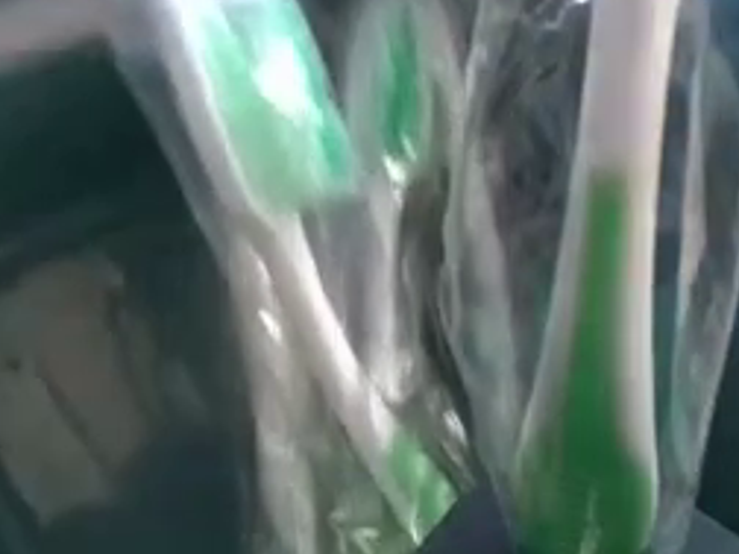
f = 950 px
Operator: Which is at a greater distance from the camera, the spot at (385, 476) or the spot at (54, 532)?
Robot: The spot at (54, 532).
Operator: Could you estimate how far the spot at (180, 112) is from the camera?
Robot: 12.4 cm.
Operator: Is the camera more than 30 cm away from the spot at (45, 83)?
Robot: No.
Operator: distance camera the spot at (7, 385)
Robot: 18.1 cm.
Operator: From where the camera sits, does the spot at (362, 171) lie nearer than the spot at (92, 315)?
Robot: Yes.
